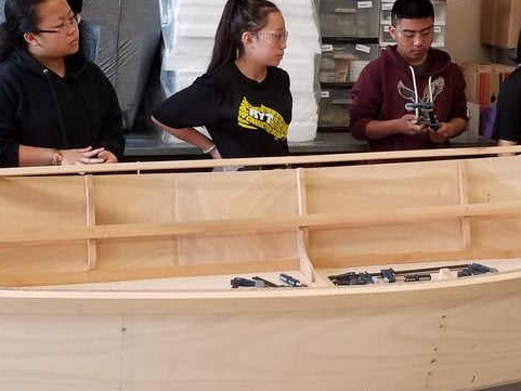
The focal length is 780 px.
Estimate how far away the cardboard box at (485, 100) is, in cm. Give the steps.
Edges: (500, 64), (478, 138)
True size ≈ 39.0 cm
Size in pixels = √((500 - 478)² + (138 - 64)²) = 77 px
Depth = focal length · true size / size in pixels = 780 · 39.0 / 77 = 395.1 cm
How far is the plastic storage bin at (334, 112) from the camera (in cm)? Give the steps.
Edges: (335, 87), (334, 131)
True size ≈ 20.8 cm
Size in pixels = √((335 - 334)² + (131 - 87)²) = 44 px
Depth = focal length · true size / size in pixels = 780 · 20.8 / 44 = 368.7 cm
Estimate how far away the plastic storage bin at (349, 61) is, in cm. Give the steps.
Edges: (320, 57), (378, 54)
True size ≈ 27.7 cm
Size in pixels = √((378 - 320)² + (57 - 54)²) = 58 px
Depth = focal length · true size / size in pixels = 780 · 27.7 / 58 = 372.5 cm
